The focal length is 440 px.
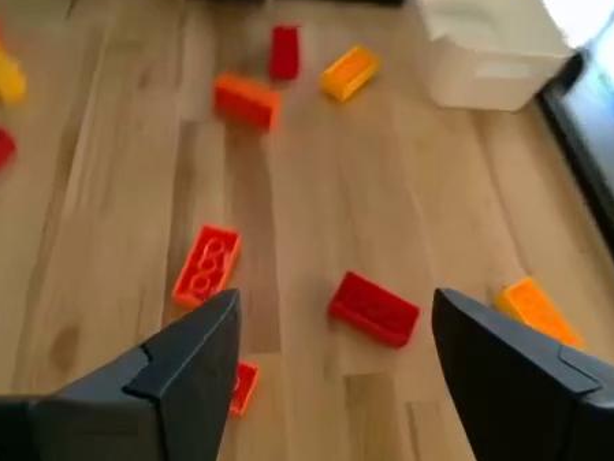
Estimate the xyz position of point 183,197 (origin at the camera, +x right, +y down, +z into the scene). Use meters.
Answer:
(-0.108, -0.029, 0.388)

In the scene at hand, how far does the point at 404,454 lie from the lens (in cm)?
30.9

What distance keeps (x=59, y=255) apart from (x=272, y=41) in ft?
1.017

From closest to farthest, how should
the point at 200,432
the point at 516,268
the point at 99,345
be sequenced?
1. the point at 200,432
2. the point at 99,345
3. the point at 516,268

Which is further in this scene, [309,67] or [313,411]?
[309,67]

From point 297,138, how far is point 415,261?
0.548 ft

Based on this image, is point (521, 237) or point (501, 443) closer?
point (501, 443)

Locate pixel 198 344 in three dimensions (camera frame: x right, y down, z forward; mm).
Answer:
(-18, 19, 75)

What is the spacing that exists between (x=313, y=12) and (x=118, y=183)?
0.342 metres

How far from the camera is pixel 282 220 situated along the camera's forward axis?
0.392 m

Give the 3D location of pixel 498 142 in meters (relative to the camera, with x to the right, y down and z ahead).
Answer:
(0.210, -0.096, 0.491)

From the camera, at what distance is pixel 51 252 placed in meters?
0.342

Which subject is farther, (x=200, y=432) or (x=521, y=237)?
(x=521, y=237)

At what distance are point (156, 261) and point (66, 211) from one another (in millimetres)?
90

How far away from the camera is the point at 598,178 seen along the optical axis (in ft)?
1.547

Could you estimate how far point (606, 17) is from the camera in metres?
2.343

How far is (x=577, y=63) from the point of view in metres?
0.558

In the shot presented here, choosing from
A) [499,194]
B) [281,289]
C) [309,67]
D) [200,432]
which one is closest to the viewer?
[200,432]

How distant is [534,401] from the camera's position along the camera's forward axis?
2.67 inches

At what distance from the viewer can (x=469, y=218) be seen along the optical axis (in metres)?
0.428

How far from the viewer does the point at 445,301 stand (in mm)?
99

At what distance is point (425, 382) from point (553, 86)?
1.340ft

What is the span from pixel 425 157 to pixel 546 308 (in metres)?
0.184
